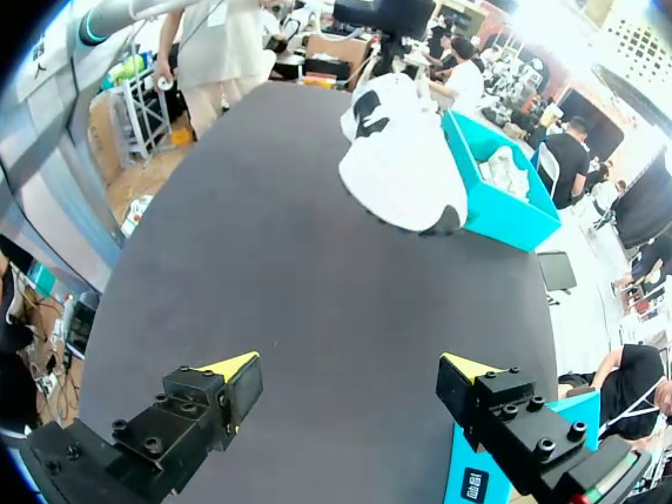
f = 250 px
the depth at the surface at column 234, row 209?
Options: 1113 mm | 699 mm | 439 mm
-> 439 mm
Could you estimate how far the shoe seen at column 397, row 156 is from the camera?
Options: 205 mm | 321 mm
-> 205 mm
Now find how far the shoe seen at column 397, row 156 is from the surface at column 452, row 302.
Options: 315 mm | 36 mm | 75 mm | 154 mm
-> 315 mm
